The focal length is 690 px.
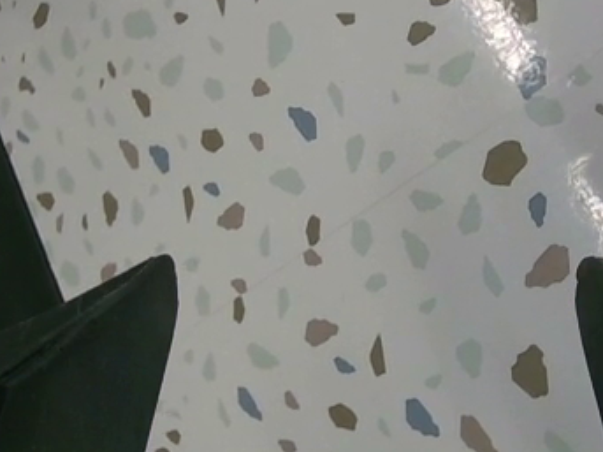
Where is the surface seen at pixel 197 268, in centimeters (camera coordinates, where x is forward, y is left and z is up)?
(36.8, 5.2, -2.1)

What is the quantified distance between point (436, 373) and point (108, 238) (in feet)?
0.73

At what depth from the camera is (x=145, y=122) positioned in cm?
37.9

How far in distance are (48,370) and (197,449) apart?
0.31 metres

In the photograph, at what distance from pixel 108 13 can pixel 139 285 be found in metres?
0.30

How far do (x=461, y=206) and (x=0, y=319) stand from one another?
1.223 feet

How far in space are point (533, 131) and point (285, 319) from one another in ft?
0.49

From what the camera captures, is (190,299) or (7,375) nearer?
(7,375)

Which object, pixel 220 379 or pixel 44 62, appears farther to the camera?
pixel 44 62

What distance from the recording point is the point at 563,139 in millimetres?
228

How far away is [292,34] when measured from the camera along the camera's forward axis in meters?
0.30

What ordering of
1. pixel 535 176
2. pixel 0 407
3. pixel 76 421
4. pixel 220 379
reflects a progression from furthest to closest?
pixel 220 379 → pixel 535 176 → pixel 76 421 → pixel 0 407

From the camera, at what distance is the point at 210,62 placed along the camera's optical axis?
0.34 meters

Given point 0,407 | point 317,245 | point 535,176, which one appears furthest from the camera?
point 317,245

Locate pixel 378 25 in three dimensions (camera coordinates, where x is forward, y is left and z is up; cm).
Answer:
(27.2, -3.1, 8.0)

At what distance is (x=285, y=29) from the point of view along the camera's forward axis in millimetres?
304

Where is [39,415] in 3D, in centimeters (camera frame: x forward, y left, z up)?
(9.6, 3.4, -2.5)

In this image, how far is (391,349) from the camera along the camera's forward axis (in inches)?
11.48

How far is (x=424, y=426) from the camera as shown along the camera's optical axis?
28.6cm

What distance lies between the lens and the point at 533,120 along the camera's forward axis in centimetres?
23.5

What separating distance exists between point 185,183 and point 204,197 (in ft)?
0.05

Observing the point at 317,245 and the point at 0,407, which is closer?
the point at 0,407

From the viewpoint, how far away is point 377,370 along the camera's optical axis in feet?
0.98
